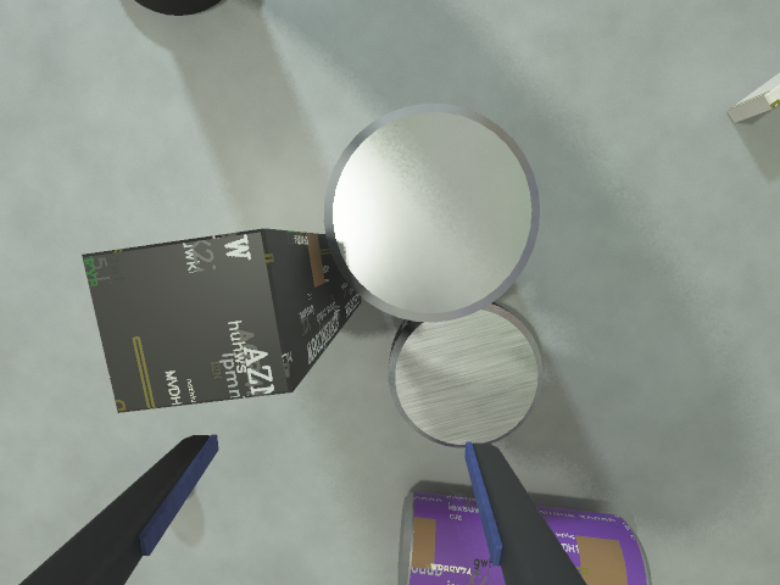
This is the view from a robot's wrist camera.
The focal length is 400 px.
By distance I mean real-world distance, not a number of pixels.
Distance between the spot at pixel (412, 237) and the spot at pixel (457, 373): 0.11 metres
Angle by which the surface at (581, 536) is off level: 64°
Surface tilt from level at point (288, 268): 90°
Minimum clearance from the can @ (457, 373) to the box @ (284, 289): 0.03 metres
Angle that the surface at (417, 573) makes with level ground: 6°
